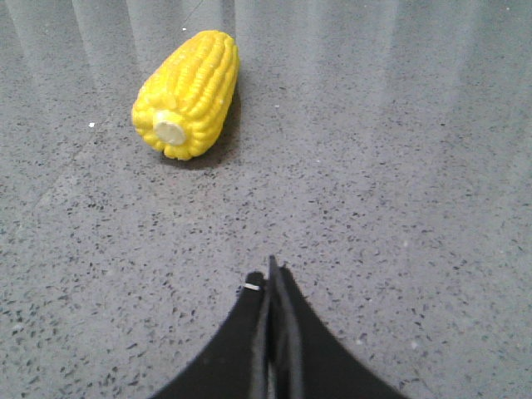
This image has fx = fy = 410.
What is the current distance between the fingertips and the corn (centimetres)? 14.5 cm
